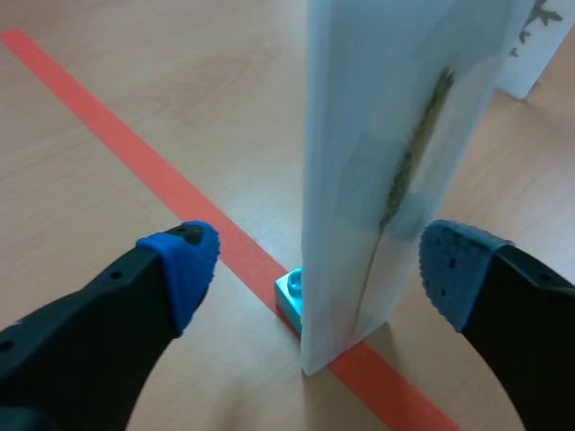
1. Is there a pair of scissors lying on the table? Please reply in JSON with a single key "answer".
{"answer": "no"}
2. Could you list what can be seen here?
Gripper fingers, white bookmark-like card, small blue block, red tape, wooden surface, part of another white card
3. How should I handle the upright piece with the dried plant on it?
Hold it gently by its edges so you don't bend it or damage the plant.
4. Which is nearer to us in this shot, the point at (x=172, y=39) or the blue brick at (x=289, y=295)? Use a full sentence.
Checking the point at (x=172, y=39) against the blue brick at (x=289, y=295), the one with less depth is the blue brick at (x=289, y=295).
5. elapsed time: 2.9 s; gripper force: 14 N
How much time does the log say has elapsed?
The log says 2.9 s have elapsed.
